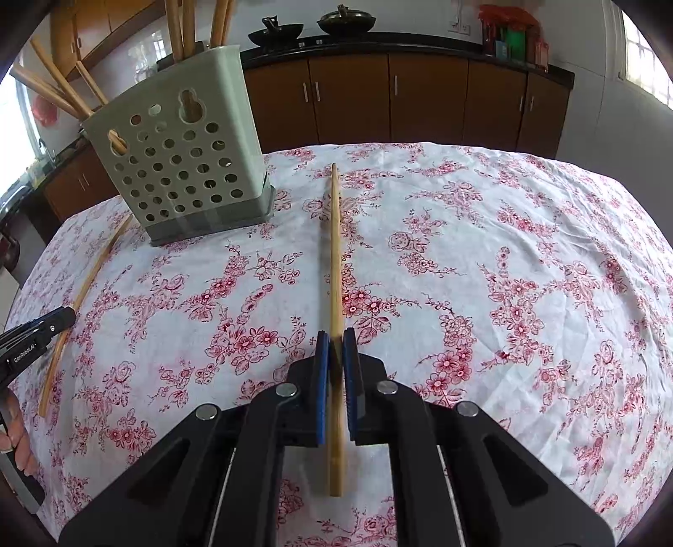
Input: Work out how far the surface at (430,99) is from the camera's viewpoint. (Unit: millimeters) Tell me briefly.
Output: Roughly 1036 millimeters.
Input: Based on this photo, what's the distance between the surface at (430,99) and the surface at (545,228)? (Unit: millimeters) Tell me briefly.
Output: Roughly 1231 millimeters in a straight line.
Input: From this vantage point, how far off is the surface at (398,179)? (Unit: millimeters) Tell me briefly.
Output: Close to 235 millimeters.
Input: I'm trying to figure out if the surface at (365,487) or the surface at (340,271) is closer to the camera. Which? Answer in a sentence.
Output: The surface at (365,487) is nearer the lens.
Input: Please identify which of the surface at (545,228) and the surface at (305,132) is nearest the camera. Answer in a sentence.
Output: The surface at (545,228) is in front.
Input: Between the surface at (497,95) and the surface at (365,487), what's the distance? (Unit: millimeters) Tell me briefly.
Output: 1588 millimeters or so.
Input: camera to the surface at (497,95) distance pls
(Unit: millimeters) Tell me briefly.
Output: Looks like 936 millimeters.
